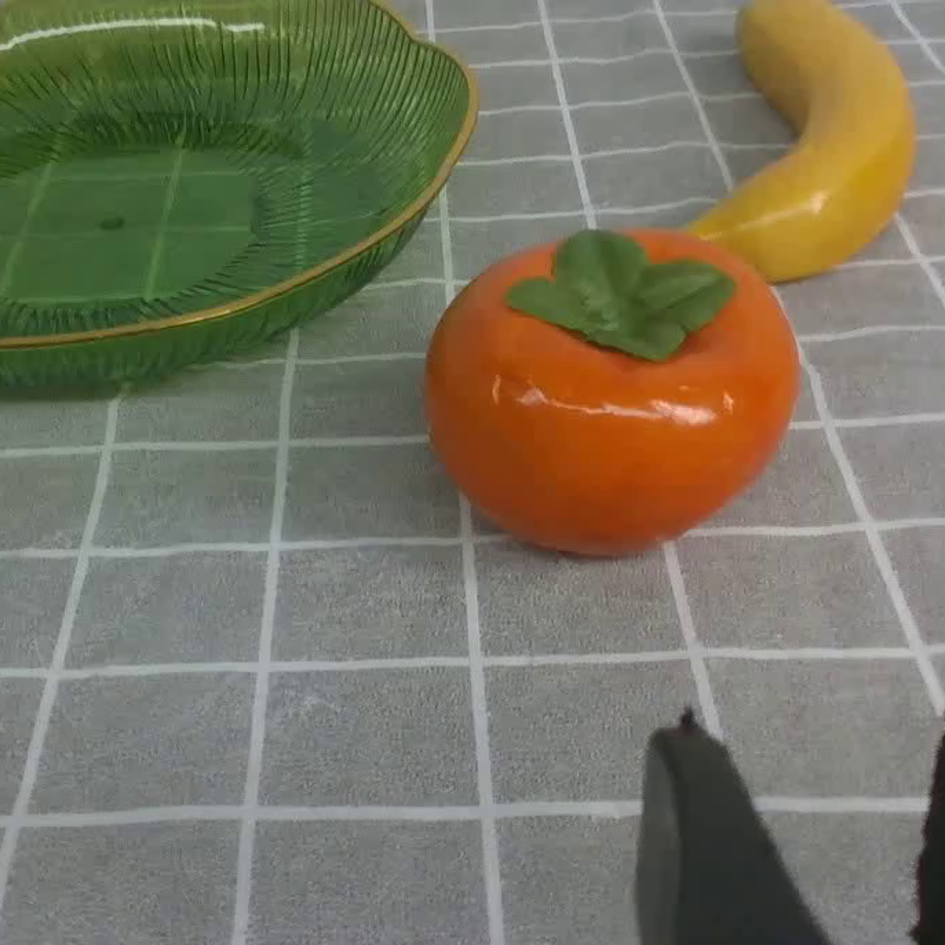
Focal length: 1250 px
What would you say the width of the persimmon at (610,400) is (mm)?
78
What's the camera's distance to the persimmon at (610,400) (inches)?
9.9
